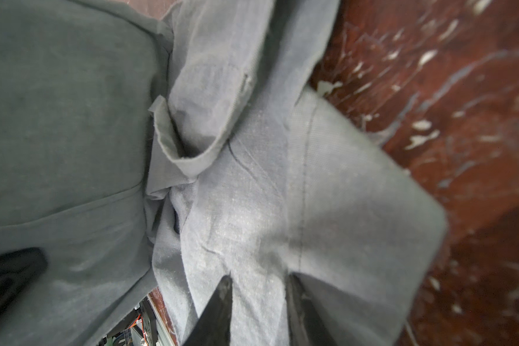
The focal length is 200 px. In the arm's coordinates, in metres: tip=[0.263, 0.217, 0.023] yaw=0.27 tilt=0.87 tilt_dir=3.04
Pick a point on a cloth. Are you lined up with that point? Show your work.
Cloth: at (278, 194)
Spot straight below the gripper: (264, 277)
Error right in the image ~ 0.006 m
Error up in the image ~ 0.041 m
Image right, in the arm's axes = (cos(yaw), sin(yaw)) = (cos(0.27), sin(0.27)) = (0.964, 0.267)
Image up, in the arm's axes = (-sin(yaw), cos(yaw)) = (-0.267, 0.964)
Move = error right * image right + error up * image up = 0.006 * (0.964, 0.267) + 0.041 * (-0.267, 0.964) = (-0.005, 0.041) m
New position = tip + move = (0.263, 0.217) + (-0.005, 0.041) = (0.258, 0.258) m
Distance to move = sqrt((-0.005)**2 + 0.041**2) = 0.041 m
Lined up (within 0.02 m)? 0.041 >= 0.02, so no
